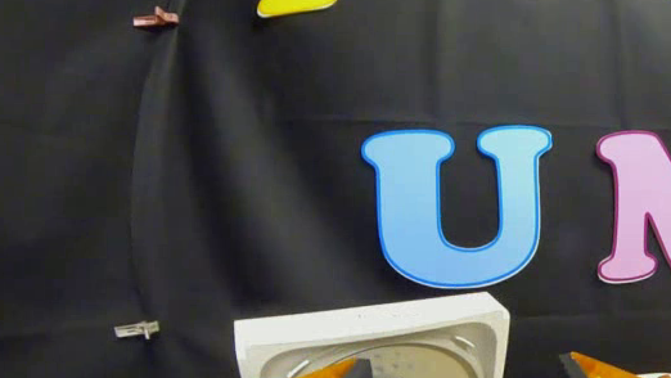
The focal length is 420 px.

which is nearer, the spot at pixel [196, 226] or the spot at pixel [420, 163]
spot at pixel [420, 163]
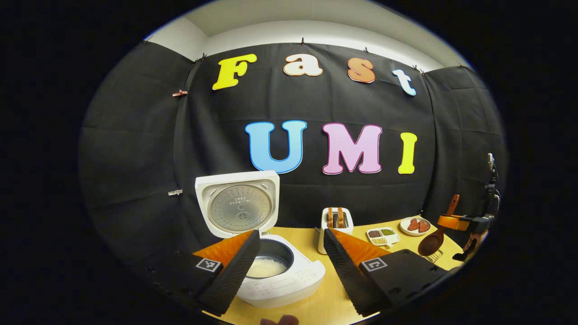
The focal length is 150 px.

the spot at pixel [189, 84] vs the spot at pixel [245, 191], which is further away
spot at pixel [189, 84]
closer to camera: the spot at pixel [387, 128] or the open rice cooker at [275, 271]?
open rice cooker at [275, 271]
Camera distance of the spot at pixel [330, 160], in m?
0.732
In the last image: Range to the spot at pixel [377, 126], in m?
0.687
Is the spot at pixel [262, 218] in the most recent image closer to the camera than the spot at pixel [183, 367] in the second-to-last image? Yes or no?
yes
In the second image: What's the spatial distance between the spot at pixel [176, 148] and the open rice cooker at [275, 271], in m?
0.927
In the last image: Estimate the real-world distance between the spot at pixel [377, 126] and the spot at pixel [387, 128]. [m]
0.070
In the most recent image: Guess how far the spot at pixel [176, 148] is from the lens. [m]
0.717
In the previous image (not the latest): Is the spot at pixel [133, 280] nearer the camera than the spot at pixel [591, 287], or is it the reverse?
spot at pixel [591, 287]
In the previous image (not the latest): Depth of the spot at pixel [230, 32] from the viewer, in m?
0.830
